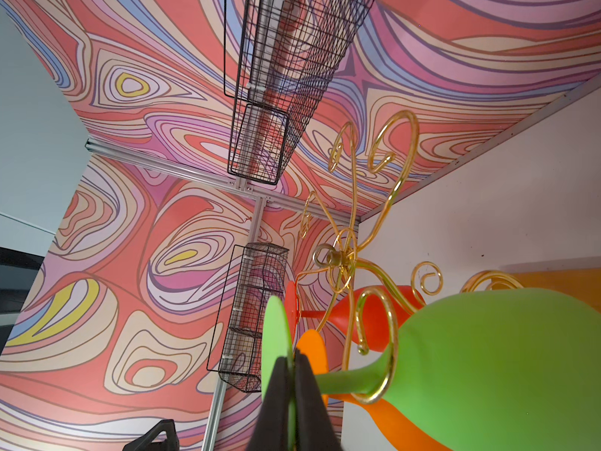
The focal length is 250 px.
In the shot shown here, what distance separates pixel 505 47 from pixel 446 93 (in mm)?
93

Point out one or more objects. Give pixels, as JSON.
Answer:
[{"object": "rack", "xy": [336, 257]}, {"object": "green glass", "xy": [507, 351]}]

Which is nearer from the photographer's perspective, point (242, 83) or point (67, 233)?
point (242, 83)

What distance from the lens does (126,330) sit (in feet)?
2.320

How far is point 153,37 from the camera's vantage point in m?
0.456

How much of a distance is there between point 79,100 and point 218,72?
44.0cm

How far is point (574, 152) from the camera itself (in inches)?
14.52

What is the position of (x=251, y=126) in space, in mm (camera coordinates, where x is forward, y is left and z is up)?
(603, 119, 223)

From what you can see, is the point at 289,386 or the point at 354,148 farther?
the point at 354,148

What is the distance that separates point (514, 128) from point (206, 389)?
3.081 feet

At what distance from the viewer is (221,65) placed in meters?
0.487

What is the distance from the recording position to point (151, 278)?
0.757 meters

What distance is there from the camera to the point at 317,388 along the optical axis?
0.075 m

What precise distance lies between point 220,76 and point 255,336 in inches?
25.46

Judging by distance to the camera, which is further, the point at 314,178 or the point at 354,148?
the point at 314,178

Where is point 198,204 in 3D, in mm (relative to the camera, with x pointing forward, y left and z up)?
(850, 351, 66)

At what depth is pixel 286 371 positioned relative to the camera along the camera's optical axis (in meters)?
0.083

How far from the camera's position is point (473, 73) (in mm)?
416
